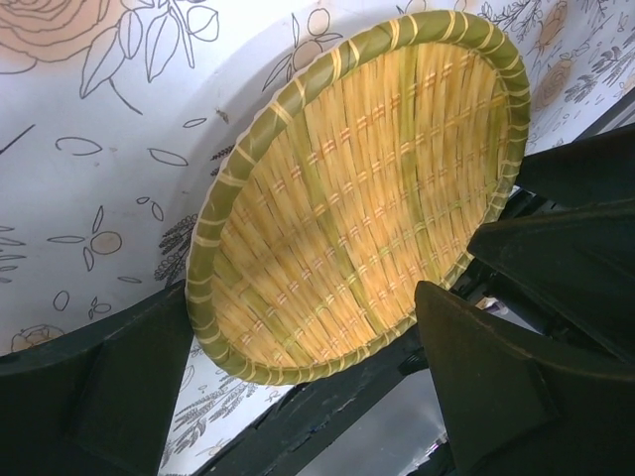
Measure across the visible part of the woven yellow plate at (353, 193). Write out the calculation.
Physical size ≈ 15.9 cm
Opposite edges: (204, 349), (510, 43)
Size in the image = √((510 - 204)² + (349 - 43)²) = 433 px
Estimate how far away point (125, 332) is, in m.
0.092
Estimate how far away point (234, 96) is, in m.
0.121
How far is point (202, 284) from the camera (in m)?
0.127
